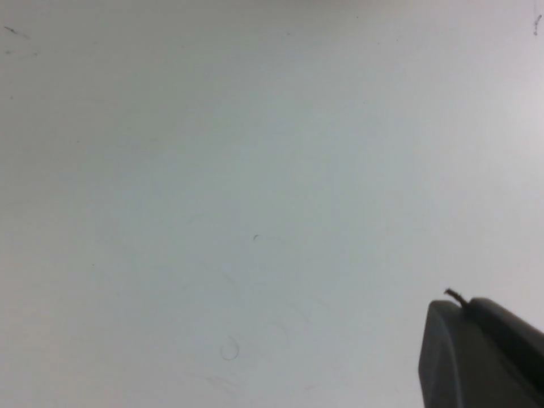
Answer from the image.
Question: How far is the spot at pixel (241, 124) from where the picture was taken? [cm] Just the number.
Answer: 30.6

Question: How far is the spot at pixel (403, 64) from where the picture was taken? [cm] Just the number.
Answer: 33.5

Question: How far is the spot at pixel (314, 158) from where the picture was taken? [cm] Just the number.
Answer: 31.2

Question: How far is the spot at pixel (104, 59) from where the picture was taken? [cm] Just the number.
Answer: 29.5

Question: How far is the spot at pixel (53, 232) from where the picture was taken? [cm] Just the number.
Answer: 27.4

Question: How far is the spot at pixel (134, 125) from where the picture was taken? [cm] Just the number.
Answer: 29.2

